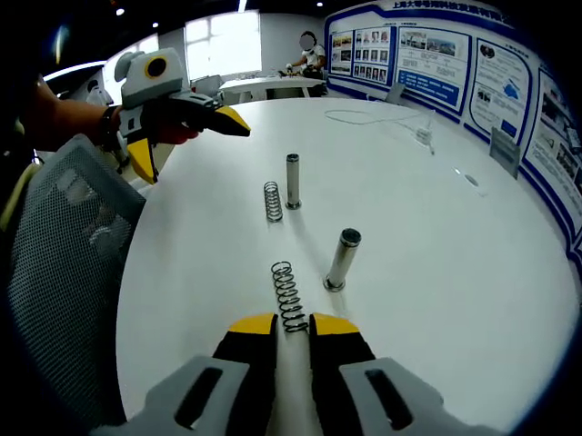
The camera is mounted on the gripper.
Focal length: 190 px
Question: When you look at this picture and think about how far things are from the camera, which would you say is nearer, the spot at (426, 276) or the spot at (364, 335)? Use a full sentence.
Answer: Of the two, the spot at (426, 276) and the spot at (364, 335), the one nearest the camera is the spot at (364, 335).

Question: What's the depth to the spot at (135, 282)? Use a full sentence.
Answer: The z-distance from the camera to the spot at (135, 282) is 13.3 cm.

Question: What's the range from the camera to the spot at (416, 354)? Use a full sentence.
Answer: From the lens, the spot at (416, 354) is about 9.5 cm away.

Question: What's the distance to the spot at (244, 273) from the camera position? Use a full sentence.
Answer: Measured from the camera, the spot at (244, 273) is 14.8 cm away.

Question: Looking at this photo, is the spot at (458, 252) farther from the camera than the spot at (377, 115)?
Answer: No

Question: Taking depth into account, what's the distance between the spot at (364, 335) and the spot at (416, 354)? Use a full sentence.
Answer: The vector from the spot at (364, 335) to the spot at (416, 354) has a length of 4.8 cm.

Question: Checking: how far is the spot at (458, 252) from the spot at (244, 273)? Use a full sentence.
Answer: A string stretched from the spot at (458, 252) to the spot at (244, 273) would measure 22.5 cm.

